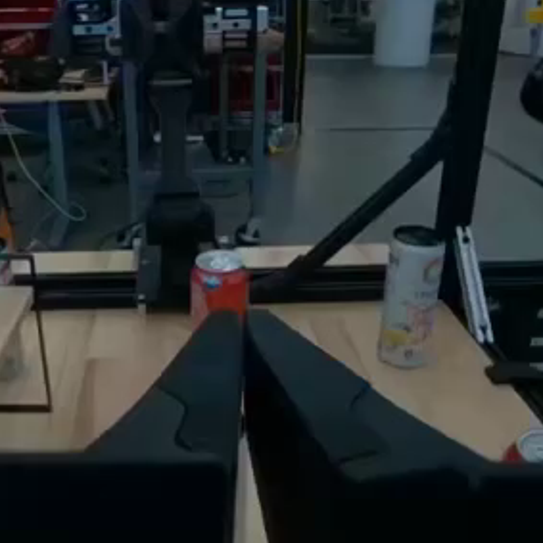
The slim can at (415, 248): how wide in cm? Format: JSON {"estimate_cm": 5.4}
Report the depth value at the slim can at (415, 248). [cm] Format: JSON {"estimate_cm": 65.5}
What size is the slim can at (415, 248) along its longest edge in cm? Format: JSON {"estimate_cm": 15.8}
